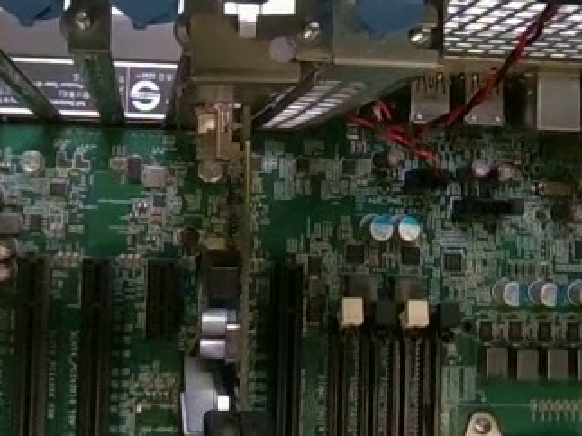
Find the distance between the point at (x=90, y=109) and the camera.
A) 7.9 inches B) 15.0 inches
A)
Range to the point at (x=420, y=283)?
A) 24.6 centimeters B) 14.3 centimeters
A)
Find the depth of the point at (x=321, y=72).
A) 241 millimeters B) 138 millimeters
B)
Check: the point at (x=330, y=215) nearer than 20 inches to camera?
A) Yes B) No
A)
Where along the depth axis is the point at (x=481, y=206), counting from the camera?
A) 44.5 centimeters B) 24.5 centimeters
B)
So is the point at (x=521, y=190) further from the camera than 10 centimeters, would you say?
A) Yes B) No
A)
